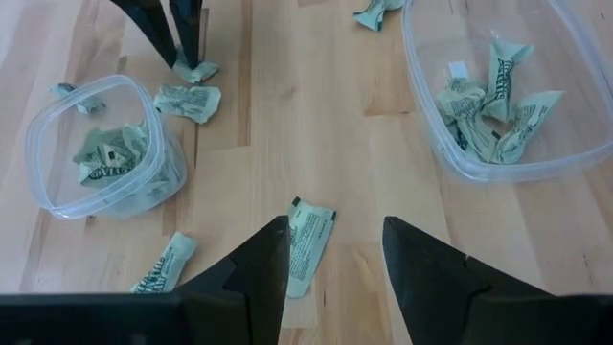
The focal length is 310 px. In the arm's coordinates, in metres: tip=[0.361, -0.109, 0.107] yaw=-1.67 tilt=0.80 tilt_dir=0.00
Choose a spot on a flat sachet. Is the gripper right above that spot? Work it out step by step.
Flat sachet: at (306, 243)
Spot straight below the gripper: (341, 270)
Offset right in the picture ≈ -0.022 m
Offset up in the picture ≈ 0.017 m
Picture right, in the arm's axes = (cos(yaw), sin(yaw)) = (cos(-1.67), sin(-1.67)) = (-0.099, -0.995)
Picture up, in the arm's axes = (-sin(yaw), cos(yaw)) = (0.995, -0.099)
Move = offset right × picture right + offset up × picture up = -0.022 × (-0.099, -0.995) + 0.017 × (0.995, -0.099) = (0.019, 0.020) m
Target = tip + move = (0.361, -0.109) + (0.019, 0.020) = (0.380, -0.089) m
Length of the move = √(0.019² + 0.020²) = 0.028 m
Lined up (within 0.02 m)? 0.028 ≥ 0.02, so no
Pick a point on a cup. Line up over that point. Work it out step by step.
Cup: at (105, 157)
Spot straight below the gripper: (341, 270)
Offset right in the picture ≈ -0.152 m
Offset up in the picture ≈ 0.068 m
Picture right, in the arm's axes = (cos(yaw), sin(yaw)) = (cos(-1.67), sin(-1.67)) = (-0.099, -0.995)
Picture up, in the arm's axes = (-sin(yaw), cos(yaw)) = (0.995, -0.099)
Move = offset right × picture right + offset up × picture up = -0.152 × (-0.099, -0.995) + 0.068 × (0.995, -0.099) = (0.083, 0.145) m
Target = tip + move = (0.361, -0.109) + (0.083, 0.145) = (0.444, 0.036) m
Length of the move = √(0.083² + 0.145²) = 0.167 m
Already lined up (within 0.02 m)? 0.167 ≥ 0.02, so no
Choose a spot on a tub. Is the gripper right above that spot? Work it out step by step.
Tub: at (507, 86)
Spot straight below the gripper: (341, 270)
Offset right in the picture ≈ 0.118 m
Offset up in the picture ≈ 0.114 m
Picture right, in the arm's axes = (cos(yaw), sin(yaw)) = (cos(-1.67), sin(-1.67)) = (-0.099, -0.995)
Picture up, in the arm's axes = (-sin(yaw), cos(yaw)) = (0.995, -0.099)
Move = offset right × picture right + offset up × picture up = 0.118 × (-0.099, -0.995) + 0.114 × (0.995, -0.099) = (0.102, -0.129) m
Target = tip + move = (0.361, -0.109) + (0.102, -0.129) = (0.463, -0.238) m
Length of the move = √(0.102² + (-0.129)²) = 0.164 m
Lined up (within 0.02 m)? 0.164 ≥ 0.02, so no
